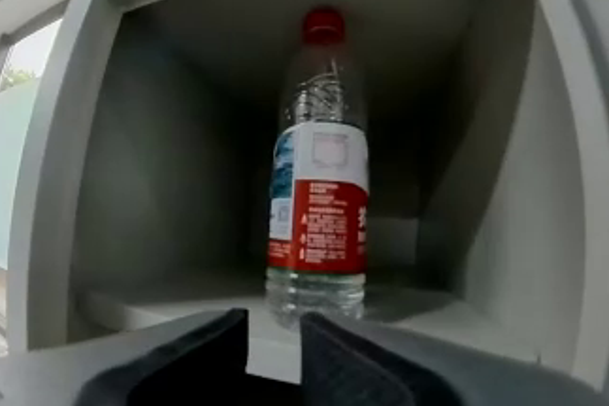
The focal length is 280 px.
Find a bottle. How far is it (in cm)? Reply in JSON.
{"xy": [319, 178], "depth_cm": 16.5}
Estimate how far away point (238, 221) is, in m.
0.468
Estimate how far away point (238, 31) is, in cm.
24.5
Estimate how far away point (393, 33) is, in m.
0.229
